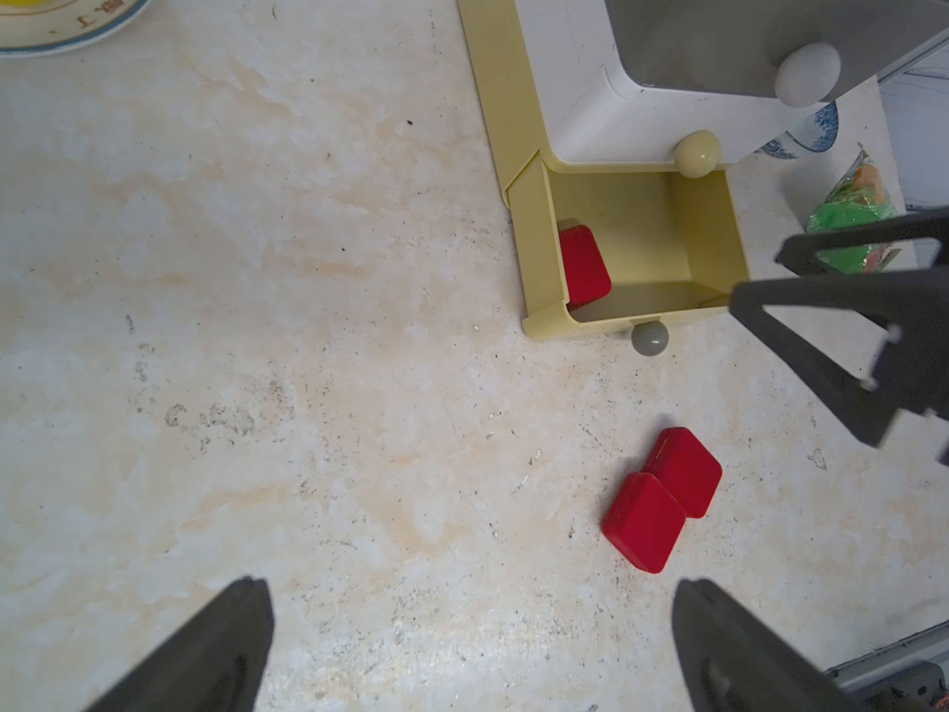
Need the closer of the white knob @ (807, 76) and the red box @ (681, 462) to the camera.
The white knob

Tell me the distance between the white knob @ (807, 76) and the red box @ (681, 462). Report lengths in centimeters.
Around 25.7 cm

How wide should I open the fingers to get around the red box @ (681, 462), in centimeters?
Around 6.2 cm

